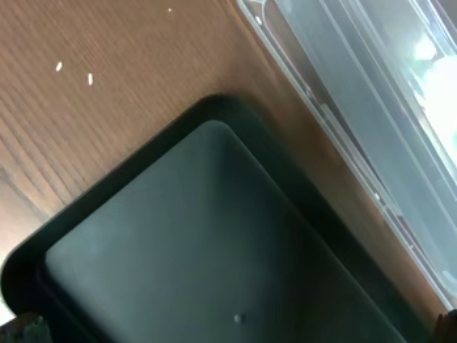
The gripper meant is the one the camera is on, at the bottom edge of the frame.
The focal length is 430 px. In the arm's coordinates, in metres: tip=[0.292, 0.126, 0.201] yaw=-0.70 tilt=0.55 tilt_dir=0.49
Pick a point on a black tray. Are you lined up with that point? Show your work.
Black tray: at (211, 274)
Where the gripper would land: (172, 247)
Offset right in the image ≈ 0.027 m
Offset up in the image ≈ -0.019 m
Image right, in the arm's axes = (cos(yaw), sin(yaw)) = (cos(-0.70), sin(-0.70)) = (0.765, -0.644)
Image up, in the arm's axes = (-sin(yaw), cos(yaw)) = (0.644, 0.765)
Move = offset right * image right + offset up * image up = 0.027 * (0.765, -0.644) + (-0.019) * (0.644, 0.765) = (0.008, -0.032) m
Target = tip + move = (0.292, 0.126) + (0.008, -0.032) = (0.300, 0.094) m
Distance to move = sqrt(0.008^2 + (-0.032)^2) = 0.033 m
Lined up (within 0.02 m)? 0.033 >= 0.02, so no
